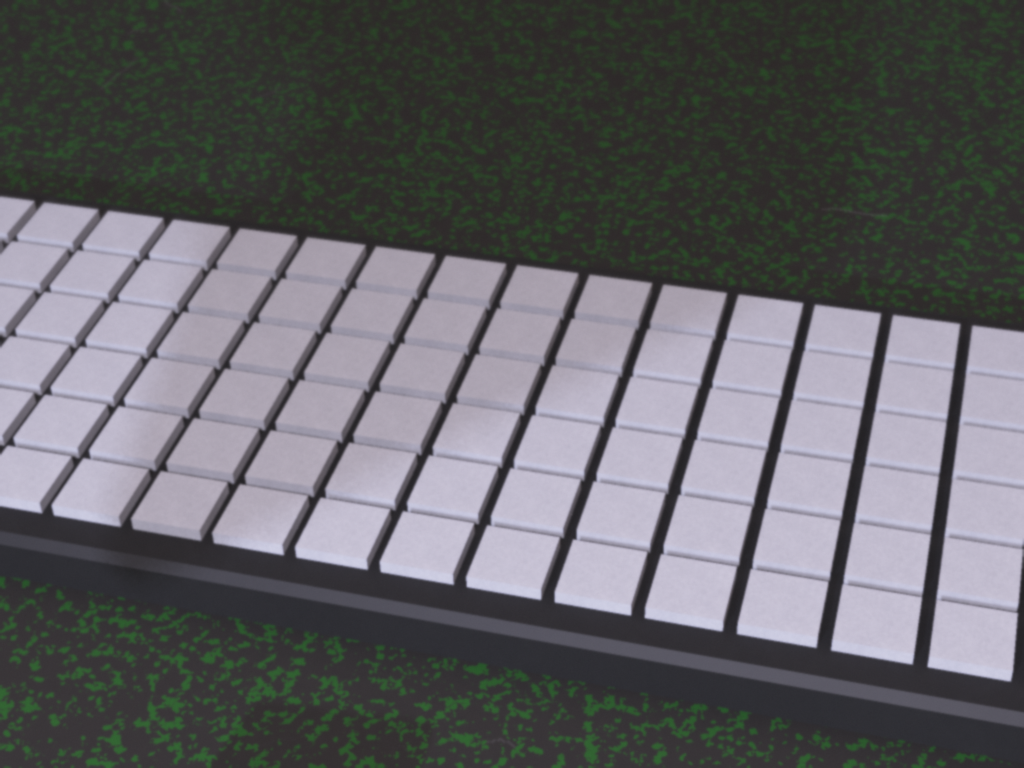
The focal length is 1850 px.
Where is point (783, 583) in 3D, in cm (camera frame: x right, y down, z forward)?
(5.6, 4.1, 38.1)

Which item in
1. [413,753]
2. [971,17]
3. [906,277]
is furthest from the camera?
[971,17]

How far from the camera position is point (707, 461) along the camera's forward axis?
412 millimetres

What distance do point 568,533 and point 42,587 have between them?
4.63 inches

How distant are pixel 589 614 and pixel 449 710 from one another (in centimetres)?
3.5

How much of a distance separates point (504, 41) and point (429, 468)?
229mm

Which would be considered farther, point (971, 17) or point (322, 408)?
point (971, 17)

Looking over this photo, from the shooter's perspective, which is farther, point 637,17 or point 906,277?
point 637,17

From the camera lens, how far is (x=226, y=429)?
0.425 metres

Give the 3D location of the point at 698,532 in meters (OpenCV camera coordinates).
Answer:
(0.040, 0.032, 0.394)

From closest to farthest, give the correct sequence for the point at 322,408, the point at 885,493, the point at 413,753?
the point at 413,753, the point at 885,493, the point at 322,408

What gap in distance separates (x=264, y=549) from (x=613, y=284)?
12.0 cm

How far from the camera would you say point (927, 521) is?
0.394 metres

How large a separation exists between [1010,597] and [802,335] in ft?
0.322

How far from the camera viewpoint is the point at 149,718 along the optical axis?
14.97 inches

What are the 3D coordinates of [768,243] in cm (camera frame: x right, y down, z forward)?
(7.0, -3.8, 50.7)

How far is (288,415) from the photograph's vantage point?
0.428 meters

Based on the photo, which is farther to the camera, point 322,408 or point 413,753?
point 322,408

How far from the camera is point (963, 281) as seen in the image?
0.491 meters

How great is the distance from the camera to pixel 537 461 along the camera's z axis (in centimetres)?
41.3

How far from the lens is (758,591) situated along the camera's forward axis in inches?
14.95

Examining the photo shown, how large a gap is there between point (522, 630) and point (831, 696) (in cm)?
6.3

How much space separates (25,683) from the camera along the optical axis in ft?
1.275
